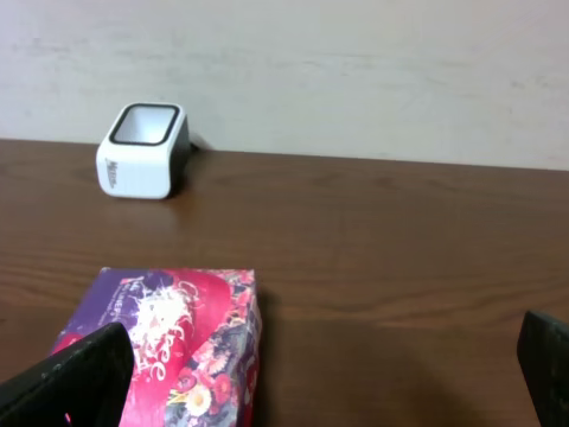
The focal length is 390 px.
Q: is the point at [480, 154] further away than 50 inches from cam
[1] Yes [2] No
A: 2
Q: is the point at [211, 107] further away than 10 inches from cam
[1] Yes [2] No
A: 1
Q: is the point at [481, 109] further away than 42 inches from cam
[1] Yes [2] No
A: 2
Q: is the point at [355, 19] further away than 40 inches from cam
[1] Yes [2] No
A: 2
Q: is the point at [161, 214] further away than 40 inches from cam
[1] No [2] Yes
A: 1
Q: is the point at [428, 113] further away than 30 inches from cam
[1] No [2] Yes
A: 1
